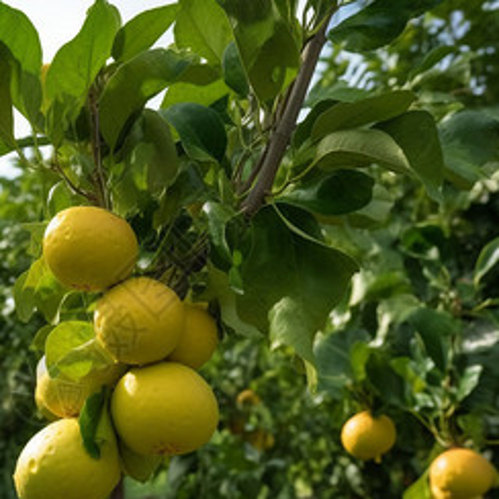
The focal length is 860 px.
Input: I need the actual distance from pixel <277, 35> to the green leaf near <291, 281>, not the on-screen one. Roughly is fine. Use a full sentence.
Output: Between pixel <277, 35> and the green leaf near <291, 281>, the distance is 16 cm.
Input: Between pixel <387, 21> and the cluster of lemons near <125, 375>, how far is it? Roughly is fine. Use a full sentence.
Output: As the crow flies, the cluster of lemons near <125, 375> to pixel <387, 21> is 31 cm.
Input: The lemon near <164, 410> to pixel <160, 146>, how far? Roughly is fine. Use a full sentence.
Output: Measured point to point, the lemon near <164, 410> and pixel <160, 146> are 19 cm apart.
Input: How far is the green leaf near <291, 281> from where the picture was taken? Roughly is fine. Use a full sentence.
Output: The green leaf near <291, 281> sits 59 cm from the camera.
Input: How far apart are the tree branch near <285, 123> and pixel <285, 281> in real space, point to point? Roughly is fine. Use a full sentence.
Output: The straight-line distance between the tree branch near <285, 123> and pixel <285, 281> is 11 cm.
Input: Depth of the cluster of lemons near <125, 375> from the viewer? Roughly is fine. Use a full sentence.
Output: From where the picture was taken, the cluster of lemons near <125, 375> is about 61 cm away.
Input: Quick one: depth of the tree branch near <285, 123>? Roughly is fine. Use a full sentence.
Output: The tree branch near <285, 123> sits 59 cm from the camera.
